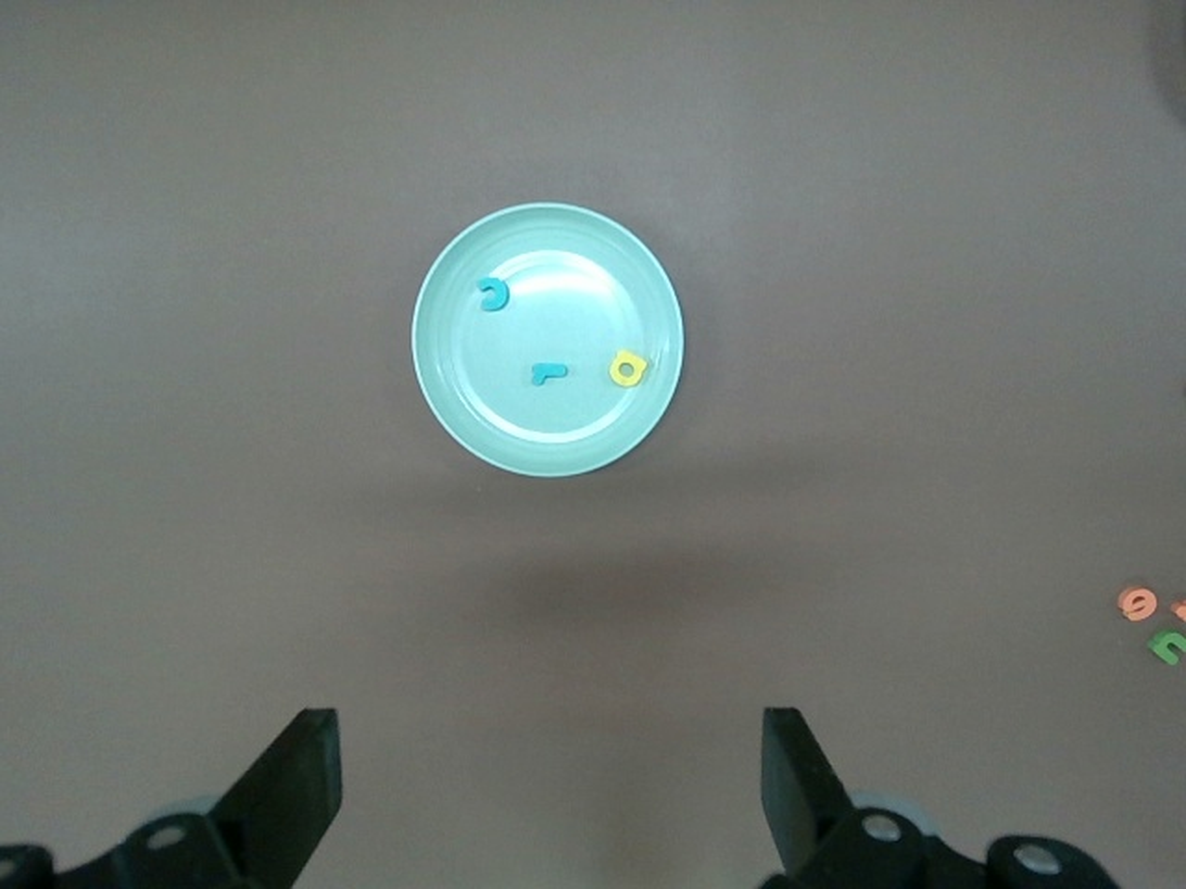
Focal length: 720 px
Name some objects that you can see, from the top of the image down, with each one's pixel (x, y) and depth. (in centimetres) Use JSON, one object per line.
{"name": "turquoise plate", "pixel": [549, 338], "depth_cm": 54.3}
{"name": "yellow letter", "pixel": [627, 367], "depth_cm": 54.3}
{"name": "orange letter", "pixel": [1136, 604], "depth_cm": 56.7}

